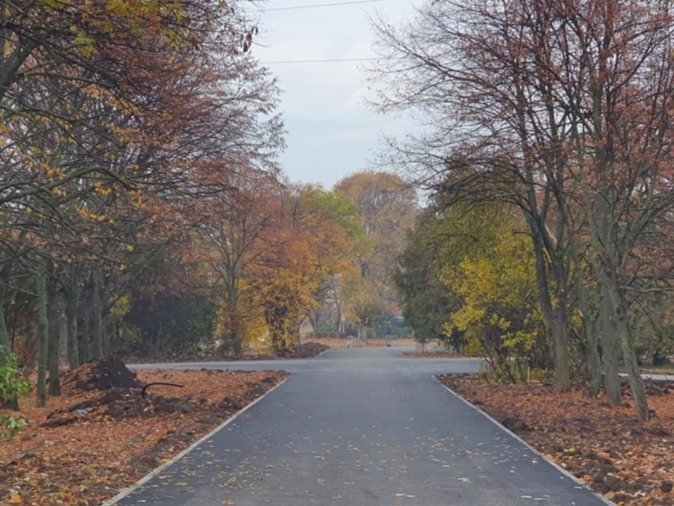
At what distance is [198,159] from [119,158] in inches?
72.5

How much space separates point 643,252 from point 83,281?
55.8ft

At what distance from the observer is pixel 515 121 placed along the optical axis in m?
21.8

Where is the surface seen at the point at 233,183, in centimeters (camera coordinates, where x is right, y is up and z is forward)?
(-282, 190, 2819)

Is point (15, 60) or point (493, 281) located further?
point (493, 281)

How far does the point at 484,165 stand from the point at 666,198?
4.77 meters

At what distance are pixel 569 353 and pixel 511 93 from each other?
11.3 meters

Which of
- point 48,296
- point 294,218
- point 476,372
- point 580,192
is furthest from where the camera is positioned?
point 294,218

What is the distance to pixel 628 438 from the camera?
1576 centimetres

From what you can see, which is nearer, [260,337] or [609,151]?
[609,151]

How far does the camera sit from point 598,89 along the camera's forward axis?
19.2 meters

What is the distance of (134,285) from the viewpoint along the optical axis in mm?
49129

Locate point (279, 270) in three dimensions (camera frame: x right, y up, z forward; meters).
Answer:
(-3.26, -0.99, 58.31)

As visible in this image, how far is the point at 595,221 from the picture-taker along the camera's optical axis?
64.0 ft

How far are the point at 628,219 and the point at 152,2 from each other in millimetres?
12225

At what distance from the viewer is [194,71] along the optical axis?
2281 cm

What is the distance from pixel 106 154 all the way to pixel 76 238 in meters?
2.11

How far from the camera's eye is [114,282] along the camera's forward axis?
38345 mm

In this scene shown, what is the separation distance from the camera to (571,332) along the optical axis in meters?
29.7

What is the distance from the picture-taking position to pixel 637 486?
430 inches

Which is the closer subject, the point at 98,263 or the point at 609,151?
the point at 609,151

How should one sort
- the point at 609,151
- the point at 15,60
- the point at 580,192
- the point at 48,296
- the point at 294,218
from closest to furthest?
the point at 15,60, the point at 609,151, the point at 580,192, the point at 48,296, the point at 294,218

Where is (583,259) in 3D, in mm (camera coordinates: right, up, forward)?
(6059, -150, 24987)
